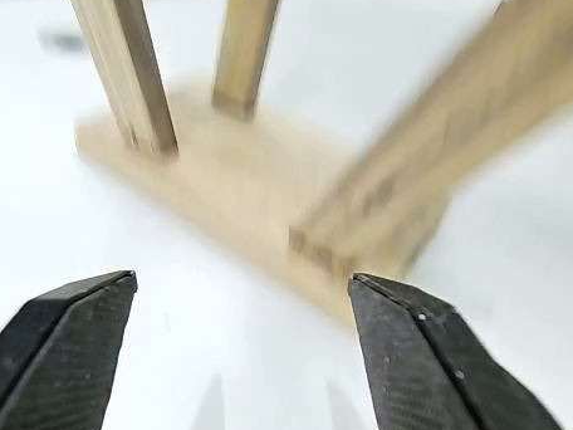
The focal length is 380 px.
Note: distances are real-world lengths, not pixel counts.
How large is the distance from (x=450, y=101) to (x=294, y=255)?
120 mm

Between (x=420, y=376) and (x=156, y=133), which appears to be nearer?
(x=420, y=376)

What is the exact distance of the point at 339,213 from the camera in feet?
0.660

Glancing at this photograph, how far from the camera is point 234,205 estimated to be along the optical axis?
254mm

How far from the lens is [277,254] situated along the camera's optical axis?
231mm

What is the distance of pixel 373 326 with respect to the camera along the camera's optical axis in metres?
0.086

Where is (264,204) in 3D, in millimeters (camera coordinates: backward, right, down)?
(-262, -15, -7)

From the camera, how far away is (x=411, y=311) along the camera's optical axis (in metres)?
0.070

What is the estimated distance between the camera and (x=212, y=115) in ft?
1.083

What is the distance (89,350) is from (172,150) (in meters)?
0.223

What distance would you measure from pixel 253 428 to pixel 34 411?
0.144m

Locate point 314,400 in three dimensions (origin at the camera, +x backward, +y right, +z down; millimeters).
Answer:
(-191, 15, 97)

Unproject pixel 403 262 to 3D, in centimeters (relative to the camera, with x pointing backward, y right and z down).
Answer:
(-25.3, 7.6, 3.1)

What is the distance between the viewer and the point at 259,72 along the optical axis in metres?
0.310

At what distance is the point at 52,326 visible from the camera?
6.0 centimetres

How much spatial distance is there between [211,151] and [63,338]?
0.242 metres

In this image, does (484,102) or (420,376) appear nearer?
(420,376)

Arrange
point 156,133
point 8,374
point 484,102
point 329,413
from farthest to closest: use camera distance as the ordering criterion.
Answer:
point 156,133, point 329,413, point 484,102, point 8,374

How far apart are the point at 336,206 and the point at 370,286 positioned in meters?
0.111

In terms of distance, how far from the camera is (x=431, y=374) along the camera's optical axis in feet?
0.199

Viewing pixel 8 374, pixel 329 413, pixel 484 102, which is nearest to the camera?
pixel 8 374
